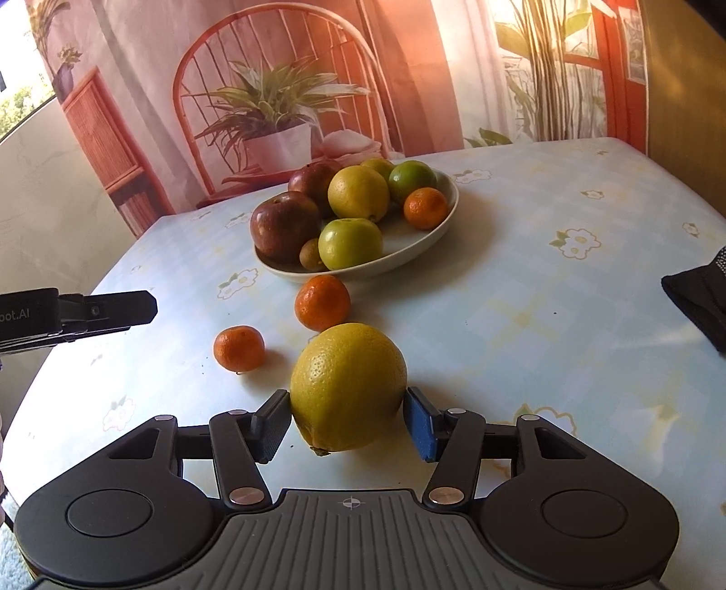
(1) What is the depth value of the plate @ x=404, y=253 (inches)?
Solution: about 9.3 in
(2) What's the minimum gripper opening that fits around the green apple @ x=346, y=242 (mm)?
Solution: about 48 mm
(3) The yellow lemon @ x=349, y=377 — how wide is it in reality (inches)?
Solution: about 1.9 in
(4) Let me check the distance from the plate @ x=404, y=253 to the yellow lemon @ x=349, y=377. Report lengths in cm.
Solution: about 13.8 cm
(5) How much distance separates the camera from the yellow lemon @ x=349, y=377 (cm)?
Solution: about 12.3 cm
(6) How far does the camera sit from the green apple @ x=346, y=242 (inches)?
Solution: about 9.5 in
